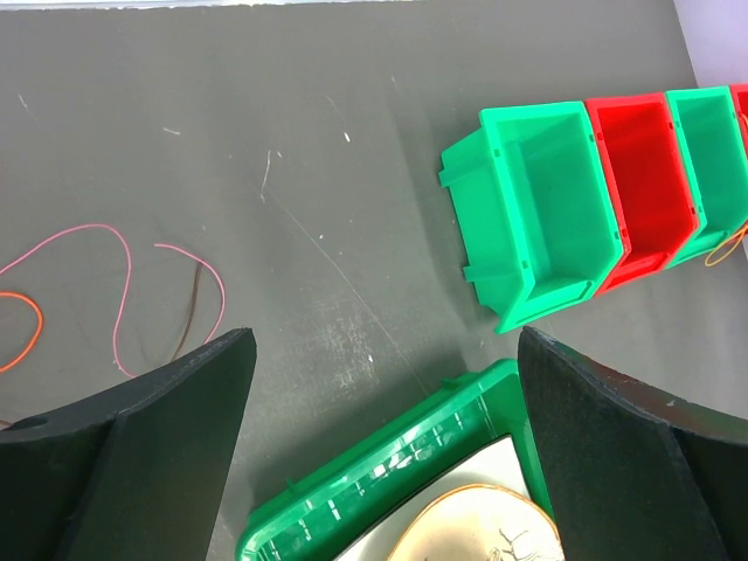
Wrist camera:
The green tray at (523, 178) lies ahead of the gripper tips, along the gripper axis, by 30 cm.
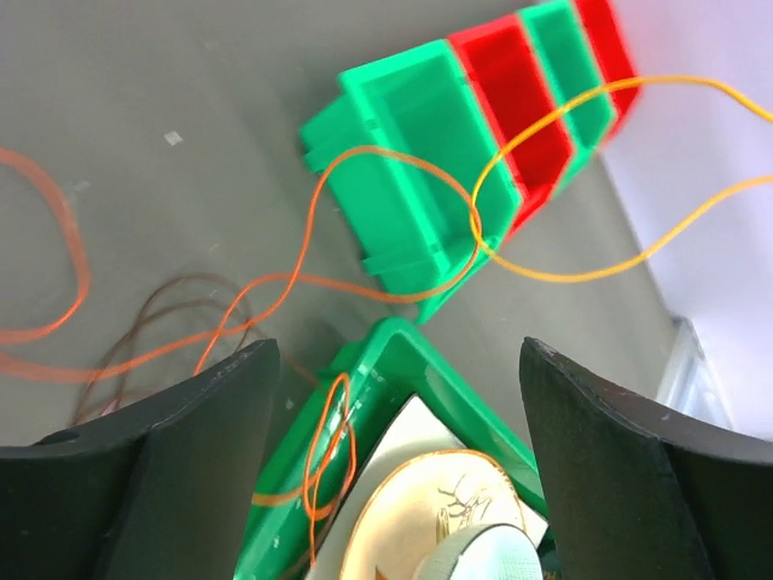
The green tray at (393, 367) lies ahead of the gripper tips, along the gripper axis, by 10 cm.
